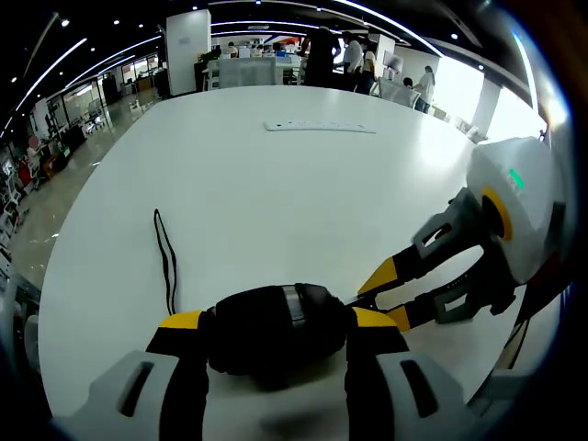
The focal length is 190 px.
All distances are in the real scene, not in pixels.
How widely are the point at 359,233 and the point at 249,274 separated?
13.5 centimetres

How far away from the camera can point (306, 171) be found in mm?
293

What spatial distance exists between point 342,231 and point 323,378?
0.530ft

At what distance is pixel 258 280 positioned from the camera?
175 mm

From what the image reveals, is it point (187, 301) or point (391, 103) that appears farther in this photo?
point (391, 103)

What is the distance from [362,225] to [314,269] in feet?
0.30

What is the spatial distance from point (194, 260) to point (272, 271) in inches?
3.26

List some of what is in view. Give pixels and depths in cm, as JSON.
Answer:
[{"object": "black tape measure case", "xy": [267, 343], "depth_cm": 7.8}]

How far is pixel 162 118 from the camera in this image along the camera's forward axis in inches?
18.47

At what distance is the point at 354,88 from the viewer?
89.80 inches

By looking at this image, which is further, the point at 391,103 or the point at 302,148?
the point at 391,103

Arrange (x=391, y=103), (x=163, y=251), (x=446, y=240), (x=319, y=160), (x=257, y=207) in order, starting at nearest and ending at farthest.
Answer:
(x=446, y=240) → (x=163, y=251) → (x=257, y=207) → (x=319, y=160) → (x=391, y=103)

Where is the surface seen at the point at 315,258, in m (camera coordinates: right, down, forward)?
(0.029, 0.038, 0.195)

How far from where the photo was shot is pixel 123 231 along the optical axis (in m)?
0.19

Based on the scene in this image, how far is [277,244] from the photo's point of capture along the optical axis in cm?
20.3

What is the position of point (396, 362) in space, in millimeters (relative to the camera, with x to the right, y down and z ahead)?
(42, 55, 51)

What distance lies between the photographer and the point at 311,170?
0.969 ft

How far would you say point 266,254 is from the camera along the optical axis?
0.19m
